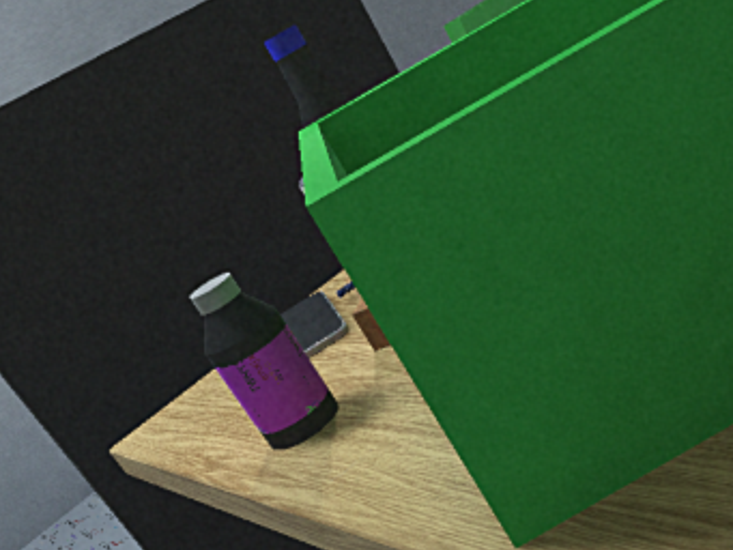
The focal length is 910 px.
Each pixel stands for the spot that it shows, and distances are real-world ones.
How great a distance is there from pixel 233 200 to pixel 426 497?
0.678 m

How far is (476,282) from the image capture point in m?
0.348

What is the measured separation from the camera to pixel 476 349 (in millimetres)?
354

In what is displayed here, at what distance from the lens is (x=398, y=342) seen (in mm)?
351

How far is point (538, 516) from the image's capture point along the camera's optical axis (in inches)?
14.75

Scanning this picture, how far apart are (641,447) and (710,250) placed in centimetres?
8.7

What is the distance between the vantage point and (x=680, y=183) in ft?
1.132

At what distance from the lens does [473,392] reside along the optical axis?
0.359m

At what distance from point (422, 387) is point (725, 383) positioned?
0.129m

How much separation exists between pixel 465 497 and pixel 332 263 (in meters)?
0.721

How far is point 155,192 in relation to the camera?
1035 millimetres

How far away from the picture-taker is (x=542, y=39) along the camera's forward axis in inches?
24.04

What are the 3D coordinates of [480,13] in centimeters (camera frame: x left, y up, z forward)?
(-30.0, 67.9, 242.2)

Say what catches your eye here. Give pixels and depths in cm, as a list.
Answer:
- bottle (263, 364): 59.7 cm

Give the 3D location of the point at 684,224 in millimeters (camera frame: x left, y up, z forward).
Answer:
(-124, 20, 349)
